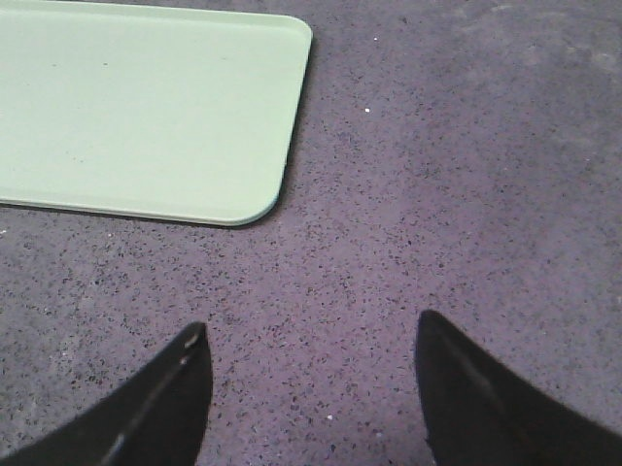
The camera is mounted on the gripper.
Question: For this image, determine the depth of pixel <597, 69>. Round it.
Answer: around 46cm

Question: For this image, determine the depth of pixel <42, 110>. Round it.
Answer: around 42cm

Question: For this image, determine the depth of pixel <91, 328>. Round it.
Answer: around 30cm

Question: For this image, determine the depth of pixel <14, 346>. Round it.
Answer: around 30cm

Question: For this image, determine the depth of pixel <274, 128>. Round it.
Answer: around 41cm

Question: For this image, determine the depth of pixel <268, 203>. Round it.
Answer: around 35cm

